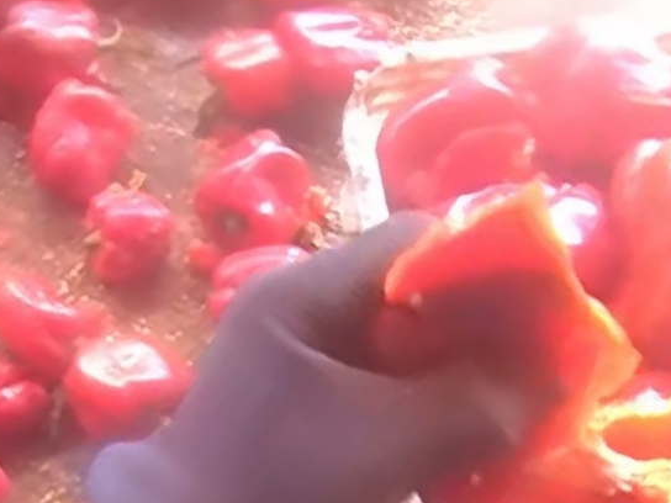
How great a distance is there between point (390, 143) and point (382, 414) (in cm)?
30.6

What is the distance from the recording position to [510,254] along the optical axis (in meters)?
0.272

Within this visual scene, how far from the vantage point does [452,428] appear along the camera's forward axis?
0.275 metres

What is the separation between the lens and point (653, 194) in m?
0.468

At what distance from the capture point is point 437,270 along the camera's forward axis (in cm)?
27.0

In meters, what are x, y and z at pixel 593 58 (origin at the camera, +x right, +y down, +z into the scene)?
(0.142, -0.106, 0.520)

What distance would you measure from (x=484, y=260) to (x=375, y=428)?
5.6cm

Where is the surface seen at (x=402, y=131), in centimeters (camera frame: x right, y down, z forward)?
(3.9, -7.0, 55.8)

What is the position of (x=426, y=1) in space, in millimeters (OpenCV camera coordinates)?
(91, -251, 957)

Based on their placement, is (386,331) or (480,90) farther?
(480,90)

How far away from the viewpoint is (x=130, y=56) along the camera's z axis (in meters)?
0.927

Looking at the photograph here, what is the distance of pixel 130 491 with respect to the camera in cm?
27.2

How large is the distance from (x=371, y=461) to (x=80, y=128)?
62.0cm

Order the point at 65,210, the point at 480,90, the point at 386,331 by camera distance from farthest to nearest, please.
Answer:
the point at 65,210, the point at 480,90, the point at 386,331

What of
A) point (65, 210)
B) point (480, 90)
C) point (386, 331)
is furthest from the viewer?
point (65, 210)

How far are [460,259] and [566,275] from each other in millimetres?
34

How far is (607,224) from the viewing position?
19.05 inches

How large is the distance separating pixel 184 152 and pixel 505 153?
431 mm

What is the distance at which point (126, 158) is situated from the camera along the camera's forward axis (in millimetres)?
850

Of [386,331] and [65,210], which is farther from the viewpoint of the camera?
[65,210]

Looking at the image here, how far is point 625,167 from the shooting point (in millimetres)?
496

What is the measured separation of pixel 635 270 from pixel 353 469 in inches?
9.95
